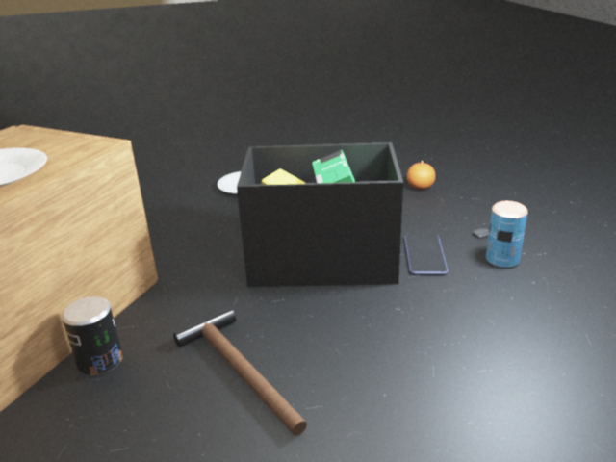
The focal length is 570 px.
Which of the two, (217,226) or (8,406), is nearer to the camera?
(8,406)

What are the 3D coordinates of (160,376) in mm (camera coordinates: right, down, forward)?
(-239, 236, 925)

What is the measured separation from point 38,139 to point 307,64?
1894mm

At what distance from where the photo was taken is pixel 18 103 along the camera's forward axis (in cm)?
237.7

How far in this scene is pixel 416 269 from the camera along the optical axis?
3.783 ft

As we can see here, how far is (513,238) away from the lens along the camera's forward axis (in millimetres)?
1123

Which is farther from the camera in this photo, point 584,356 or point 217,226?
point 217,226

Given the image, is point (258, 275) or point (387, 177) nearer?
point (258, 275)

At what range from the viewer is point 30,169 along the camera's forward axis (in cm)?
89.6

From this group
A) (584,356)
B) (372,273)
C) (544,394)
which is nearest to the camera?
(544,394)

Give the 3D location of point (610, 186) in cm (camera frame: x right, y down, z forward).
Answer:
(78.0, -11.5, 147.2)

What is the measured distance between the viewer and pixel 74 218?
939 mm

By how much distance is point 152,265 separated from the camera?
114.5cm

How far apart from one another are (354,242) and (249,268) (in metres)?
0.21

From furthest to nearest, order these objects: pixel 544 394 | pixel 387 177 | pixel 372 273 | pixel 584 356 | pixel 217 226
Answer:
pixel 217 226 > pixel 387 177 > pixel 372 273 > pixel 584 356 > pixel 544 394

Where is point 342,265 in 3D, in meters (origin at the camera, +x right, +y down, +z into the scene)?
(0.066, 0.066, 1.107)

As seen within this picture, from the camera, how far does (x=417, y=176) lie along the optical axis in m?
1.46

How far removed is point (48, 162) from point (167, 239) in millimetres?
406

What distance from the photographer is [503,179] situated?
1534 mm

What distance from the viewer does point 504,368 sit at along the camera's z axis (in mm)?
911

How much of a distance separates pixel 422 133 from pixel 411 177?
0.45m

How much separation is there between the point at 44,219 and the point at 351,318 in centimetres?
54.0

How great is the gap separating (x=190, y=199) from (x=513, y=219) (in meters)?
0.81
